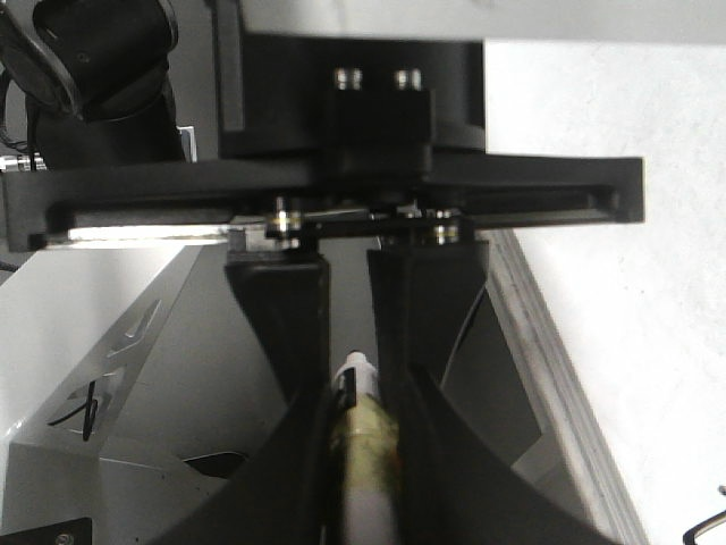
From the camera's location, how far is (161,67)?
14.48 inches

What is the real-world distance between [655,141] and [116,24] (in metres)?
0.309

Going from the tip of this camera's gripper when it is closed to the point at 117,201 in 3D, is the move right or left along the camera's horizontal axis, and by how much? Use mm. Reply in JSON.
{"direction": "left", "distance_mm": 59}

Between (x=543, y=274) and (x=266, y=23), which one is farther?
(x=543, y=274)

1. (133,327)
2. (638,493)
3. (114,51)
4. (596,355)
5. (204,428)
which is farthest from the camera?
(204,428)

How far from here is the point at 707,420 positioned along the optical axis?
233 millimetres

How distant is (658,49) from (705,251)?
11.9 cm

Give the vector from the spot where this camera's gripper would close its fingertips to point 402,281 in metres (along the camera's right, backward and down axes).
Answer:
(0.008, -0.028, -0.026)

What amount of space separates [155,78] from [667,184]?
30.9cm

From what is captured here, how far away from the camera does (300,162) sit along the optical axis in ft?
0.410

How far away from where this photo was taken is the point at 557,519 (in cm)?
6.4

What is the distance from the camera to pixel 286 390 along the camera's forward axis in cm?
14.4

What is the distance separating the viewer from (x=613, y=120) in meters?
0.305

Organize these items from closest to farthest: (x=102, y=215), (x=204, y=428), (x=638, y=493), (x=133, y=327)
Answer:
(x=102, y=215) < (x=638, y=493) < (x=133, y=327) < (x=204, y=428)

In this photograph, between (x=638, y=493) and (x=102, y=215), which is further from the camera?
(x=638, y=493)

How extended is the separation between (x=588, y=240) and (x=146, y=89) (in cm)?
28.4

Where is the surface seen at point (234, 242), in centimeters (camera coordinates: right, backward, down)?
(-3.4, -14.1, -0.5)

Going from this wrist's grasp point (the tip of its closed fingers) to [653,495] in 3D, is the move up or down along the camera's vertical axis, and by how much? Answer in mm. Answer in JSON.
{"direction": "down", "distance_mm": 66}

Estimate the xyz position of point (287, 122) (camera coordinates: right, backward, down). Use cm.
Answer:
(-1.8, -12.5, -3.1)

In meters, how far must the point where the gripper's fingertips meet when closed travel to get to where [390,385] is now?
0.032

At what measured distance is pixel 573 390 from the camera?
25.9 centimetres

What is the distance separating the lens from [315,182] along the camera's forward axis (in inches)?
4.85

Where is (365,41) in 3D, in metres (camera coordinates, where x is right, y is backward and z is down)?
(0.000, -0.124, -0.049)

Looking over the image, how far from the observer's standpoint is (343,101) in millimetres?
117

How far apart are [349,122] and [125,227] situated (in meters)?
0.065

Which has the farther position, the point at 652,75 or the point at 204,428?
the point at 204,428

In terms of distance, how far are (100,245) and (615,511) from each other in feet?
0.718
